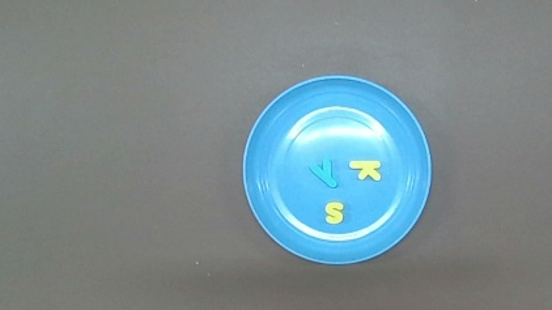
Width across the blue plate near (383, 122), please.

7.8 inches

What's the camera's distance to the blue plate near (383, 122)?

21.3 inches

